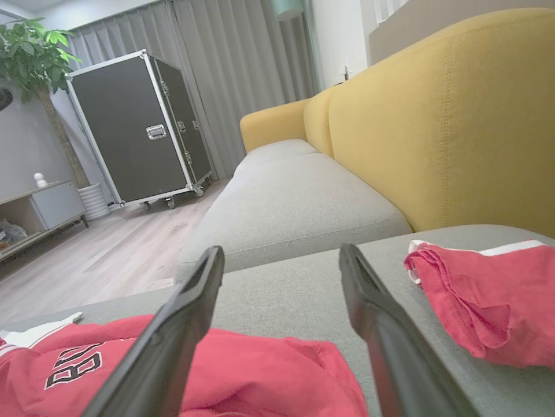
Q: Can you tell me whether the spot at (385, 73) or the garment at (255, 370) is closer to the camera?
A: the garment at (255, 370)
